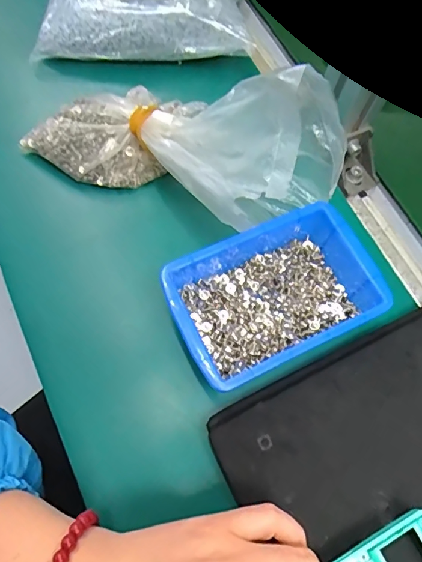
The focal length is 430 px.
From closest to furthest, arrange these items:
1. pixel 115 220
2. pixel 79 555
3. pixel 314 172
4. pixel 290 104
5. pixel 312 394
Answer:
pixel 79 555
pixel 290 104
pixel 312 394
pixel 314 172
pixel 115 220

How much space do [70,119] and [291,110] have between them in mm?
194

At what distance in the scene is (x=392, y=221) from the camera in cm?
39.5

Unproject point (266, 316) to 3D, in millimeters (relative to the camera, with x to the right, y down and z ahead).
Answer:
(44, 28, 343)

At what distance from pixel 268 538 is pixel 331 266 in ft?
0.68

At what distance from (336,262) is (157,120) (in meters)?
0.19

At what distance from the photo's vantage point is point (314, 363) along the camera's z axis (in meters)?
0.33

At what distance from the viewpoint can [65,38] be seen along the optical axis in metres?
0.42

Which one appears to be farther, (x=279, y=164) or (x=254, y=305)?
(x=254, y=305)

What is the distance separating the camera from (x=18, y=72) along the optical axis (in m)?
0.71

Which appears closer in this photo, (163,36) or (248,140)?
(248,140)

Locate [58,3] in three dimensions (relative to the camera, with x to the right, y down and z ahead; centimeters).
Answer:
(-15.2, -27.8, 43.1)

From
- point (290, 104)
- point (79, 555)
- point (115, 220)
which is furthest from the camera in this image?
point (115, 220)

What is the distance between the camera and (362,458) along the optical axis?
29.0 cm

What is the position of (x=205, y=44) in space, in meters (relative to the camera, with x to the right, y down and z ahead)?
(-0.006, -0.230, 0.419)

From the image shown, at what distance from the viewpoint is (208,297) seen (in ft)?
1.10

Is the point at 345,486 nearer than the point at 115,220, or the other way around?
the point at 345,486

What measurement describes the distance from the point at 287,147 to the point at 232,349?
0.489 feet

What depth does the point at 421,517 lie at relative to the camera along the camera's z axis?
258mm

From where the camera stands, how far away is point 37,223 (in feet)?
1.22

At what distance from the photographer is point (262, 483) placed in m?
0.28

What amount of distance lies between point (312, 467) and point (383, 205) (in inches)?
9.65

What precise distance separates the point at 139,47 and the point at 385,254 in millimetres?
308
